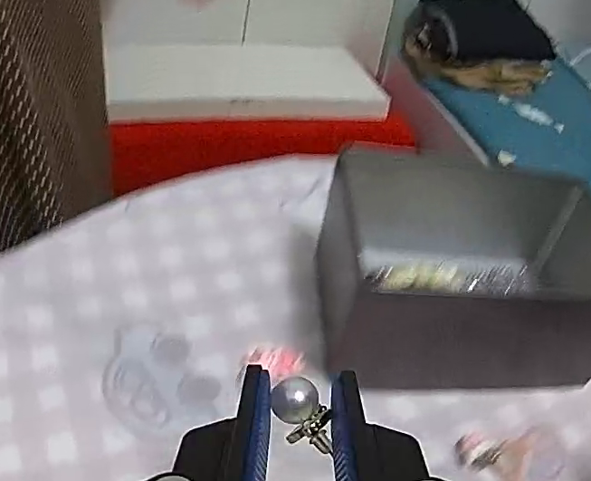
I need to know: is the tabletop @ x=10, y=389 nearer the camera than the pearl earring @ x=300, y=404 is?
no
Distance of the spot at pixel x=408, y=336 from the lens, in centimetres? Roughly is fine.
It's 22 centimetres away.
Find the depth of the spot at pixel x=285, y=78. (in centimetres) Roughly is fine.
Maybe 119 centimetres.
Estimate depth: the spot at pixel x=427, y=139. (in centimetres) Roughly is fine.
124 centimetres from the camera.
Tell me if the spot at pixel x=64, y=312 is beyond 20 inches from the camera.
no
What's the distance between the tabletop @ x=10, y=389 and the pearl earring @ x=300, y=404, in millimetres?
The distance is about 153 millimetres.
